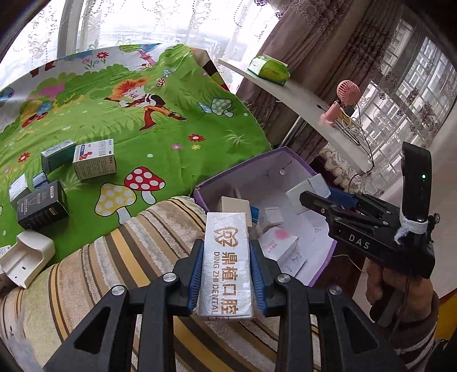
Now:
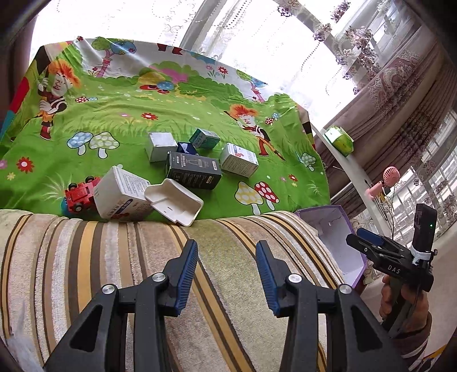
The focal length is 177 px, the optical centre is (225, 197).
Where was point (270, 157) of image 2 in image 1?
[158, 126]
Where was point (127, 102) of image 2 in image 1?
[10, 152]
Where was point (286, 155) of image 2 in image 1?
[186, 112]
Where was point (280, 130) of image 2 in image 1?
[173, 87]
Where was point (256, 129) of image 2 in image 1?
[145, 99]
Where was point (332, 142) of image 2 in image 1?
[257, 73]
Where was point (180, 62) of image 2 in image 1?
[55, 74]
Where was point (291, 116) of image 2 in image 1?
[187, 64]
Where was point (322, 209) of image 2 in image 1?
[255, 161]
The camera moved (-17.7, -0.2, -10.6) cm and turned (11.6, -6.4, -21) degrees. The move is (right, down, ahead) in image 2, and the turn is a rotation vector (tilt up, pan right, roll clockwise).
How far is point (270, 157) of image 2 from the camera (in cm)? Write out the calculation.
Same point in image 1: (158, 126)
Lens distortion: too large to triangulate
Estimated depth ≈ 47.3 cm
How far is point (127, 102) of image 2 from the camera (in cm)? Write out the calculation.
Same point in image 1: (10, 152)
Lens distortion: too large to triangulate
Estimated depth ≈ 34.1 cm
